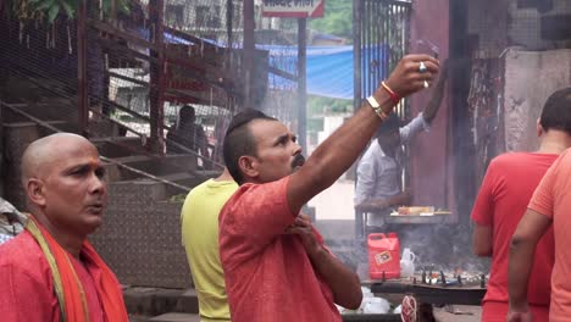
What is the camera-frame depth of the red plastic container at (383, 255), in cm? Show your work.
Edge pixels: (383, 232), (383, 279)
True size across the line of sight ~ 30.6 cm
Size in pixels = 279 - 232 = 47 px
Focal length ~ 1000 px
Depth = focal length * true size / size in pixels = 1000 * 30.6 / 47 = 651.1 cm
